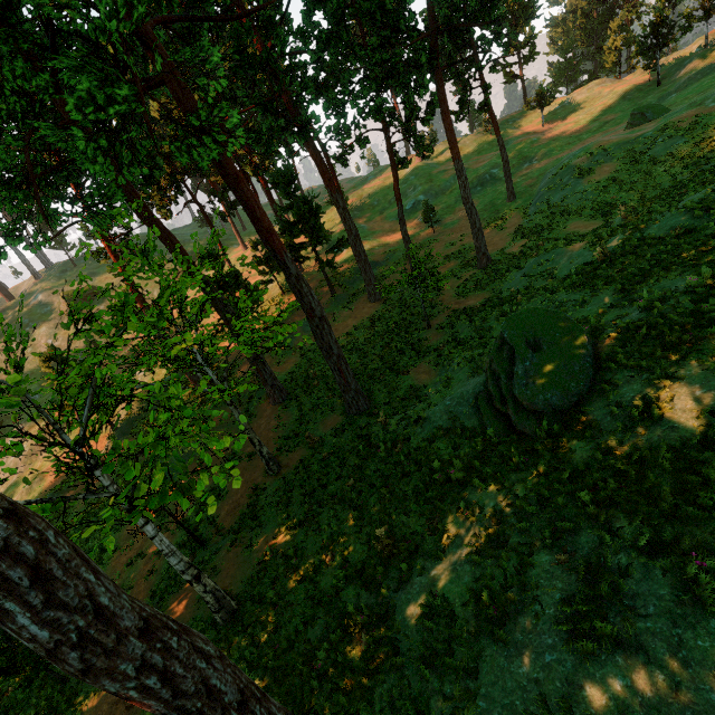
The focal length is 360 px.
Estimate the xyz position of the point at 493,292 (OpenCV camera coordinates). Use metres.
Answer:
(8.77, -4.22, 23.09)

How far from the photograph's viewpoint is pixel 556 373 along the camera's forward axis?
32.1 ft

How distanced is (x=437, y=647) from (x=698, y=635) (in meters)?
4.29

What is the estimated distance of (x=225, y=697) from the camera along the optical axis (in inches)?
200

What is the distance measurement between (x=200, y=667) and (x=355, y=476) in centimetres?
863

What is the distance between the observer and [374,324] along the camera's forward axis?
26.7 m

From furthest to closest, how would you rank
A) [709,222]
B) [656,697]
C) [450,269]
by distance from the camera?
[450,269], [709,222], [656,697]

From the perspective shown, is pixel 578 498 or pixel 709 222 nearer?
pixel 578 498

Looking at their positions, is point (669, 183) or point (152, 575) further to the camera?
point (669, 183)

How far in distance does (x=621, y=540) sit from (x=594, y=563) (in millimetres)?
591

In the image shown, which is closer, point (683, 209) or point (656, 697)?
point (656, 697)

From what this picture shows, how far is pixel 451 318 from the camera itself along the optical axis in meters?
22.2

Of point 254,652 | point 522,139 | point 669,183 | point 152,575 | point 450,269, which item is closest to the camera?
point 254,652

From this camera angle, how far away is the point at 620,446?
7.75m

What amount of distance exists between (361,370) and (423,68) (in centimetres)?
1778

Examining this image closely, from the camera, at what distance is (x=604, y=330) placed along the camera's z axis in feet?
37.1

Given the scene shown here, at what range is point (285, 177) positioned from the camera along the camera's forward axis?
27922 mm

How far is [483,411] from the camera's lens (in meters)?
11.2

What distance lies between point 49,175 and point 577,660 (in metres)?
29.5

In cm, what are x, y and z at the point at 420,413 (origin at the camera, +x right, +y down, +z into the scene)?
(238, 213, 1351)

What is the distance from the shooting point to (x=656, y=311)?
382 inches

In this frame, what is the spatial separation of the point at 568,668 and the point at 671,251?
1468 cm

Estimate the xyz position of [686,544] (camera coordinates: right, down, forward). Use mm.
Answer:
(4878, 2775, 5301)
